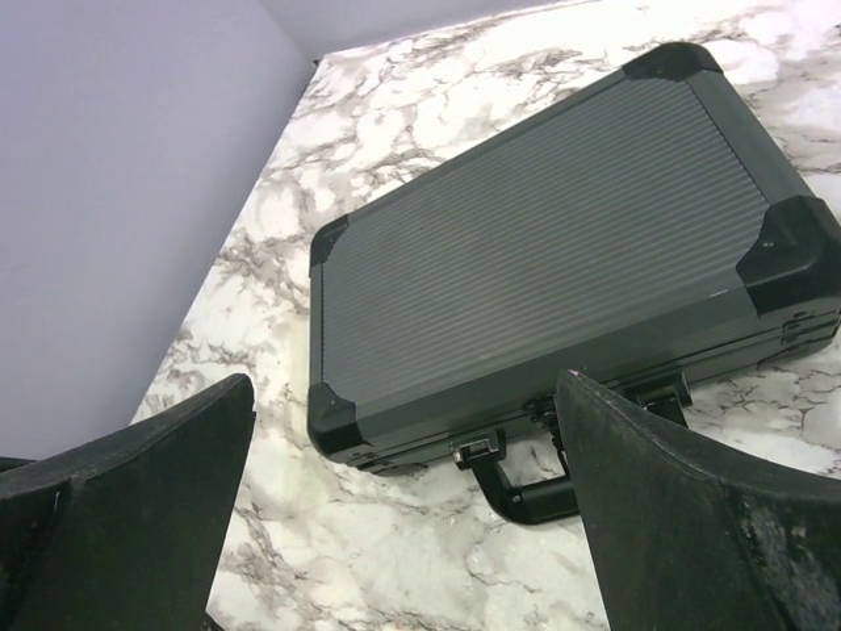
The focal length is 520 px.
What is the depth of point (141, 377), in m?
0.696
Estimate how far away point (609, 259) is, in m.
0.292
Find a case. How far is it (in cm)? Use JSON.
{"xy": [539, 263], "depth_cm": 31.6}
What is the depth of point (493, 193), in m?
0.361
